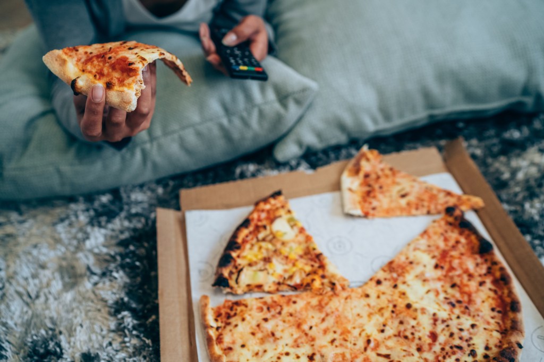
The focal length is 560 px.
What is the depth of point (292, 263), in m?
0.756
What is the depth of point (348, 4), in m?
0.939
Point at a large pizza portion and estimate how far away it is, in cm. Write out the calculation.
Pixel: (385, 309)
Edges: (207, 339), (514, 290)
Size in the image = √((514 − 207)² + (339 − 290)²) = 311 px
Actual size ≈ 39.0 cm
Distance from the camera = focal length × actual size / size in the image = 560 × 39.0 / 311 = 70.2 cm
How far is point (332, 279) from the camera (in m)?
0.742
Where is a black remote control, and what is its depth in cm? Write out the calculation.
Pixel: (238, 58)
Edges: (211, 32), (266, 80)
Size in the image = √((266 − 211)² + (80 − 32)²) = 73 px
Actual size ≈ 10.4 cm
Distance from the camera = focal length × actual size / size in the image = 560 × 10.4 / 73 = 79.8 cm
